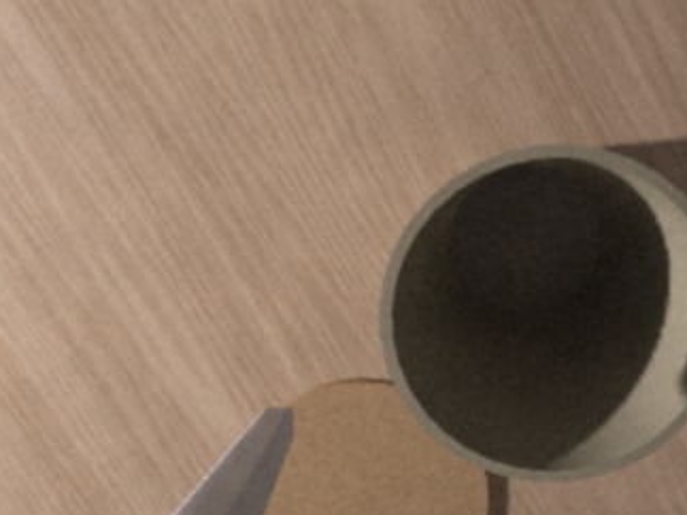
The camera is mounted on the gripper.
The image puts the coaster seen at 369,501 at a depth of 29.6 centimetres.
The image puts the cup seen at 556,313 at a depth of 26.2 centimetres.
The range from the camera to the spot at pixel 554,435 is 20.1 centimetres.
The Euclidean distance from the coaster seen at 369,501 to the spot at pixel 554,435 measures 11.4 centimetres.
